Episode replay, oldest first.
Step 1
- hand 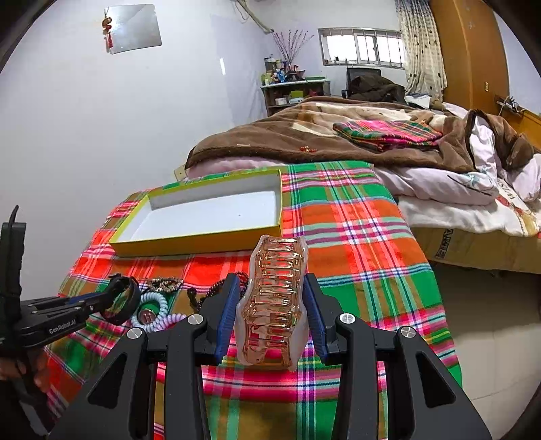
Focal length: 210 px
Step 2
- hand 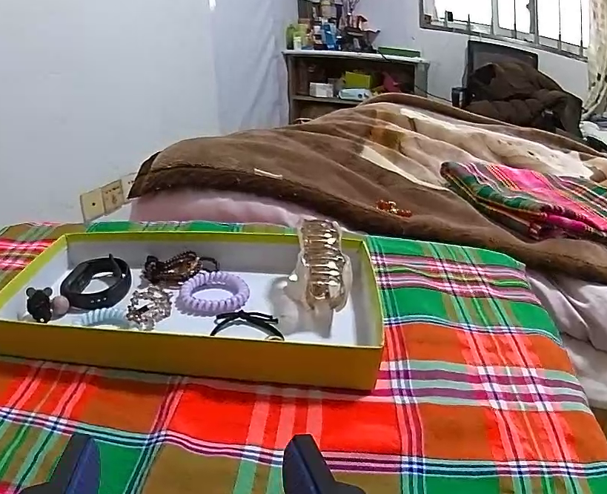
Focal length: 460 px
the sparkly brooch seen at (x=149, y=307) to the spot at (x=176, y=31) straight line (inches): 58.8
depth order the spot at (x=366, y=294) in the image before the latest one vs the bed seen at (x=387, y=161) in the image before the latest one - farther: bed seen at (x=387, y=161) in the image before the latest one
